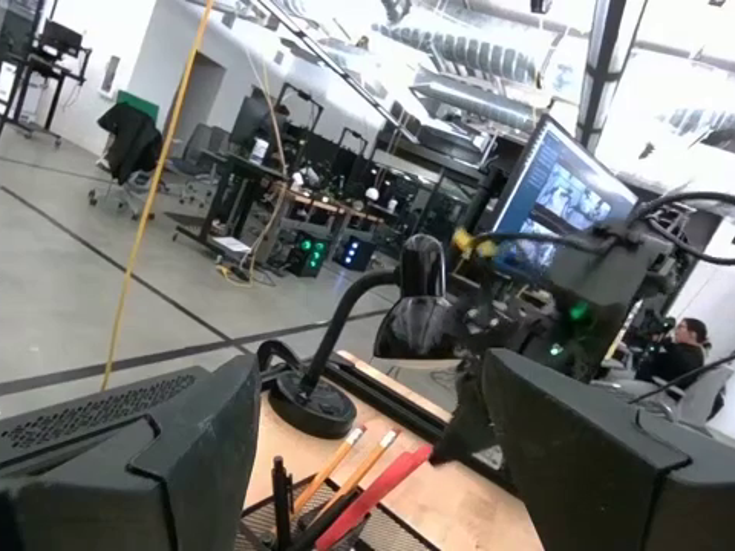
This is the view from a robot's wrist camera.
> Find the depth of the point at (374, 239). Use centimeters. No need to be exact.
Approx. 520 cm.
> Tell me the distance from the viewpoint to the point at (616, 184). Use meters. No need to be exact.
Approx. 1.62 m.
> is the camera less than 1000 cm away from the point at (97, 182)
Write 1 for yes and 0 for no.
1
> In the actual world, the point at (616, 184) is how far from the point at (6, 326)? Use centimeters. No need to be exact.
Approx. 238 cm.
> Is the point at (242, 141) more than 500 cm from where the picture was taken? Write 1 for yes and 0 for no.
0
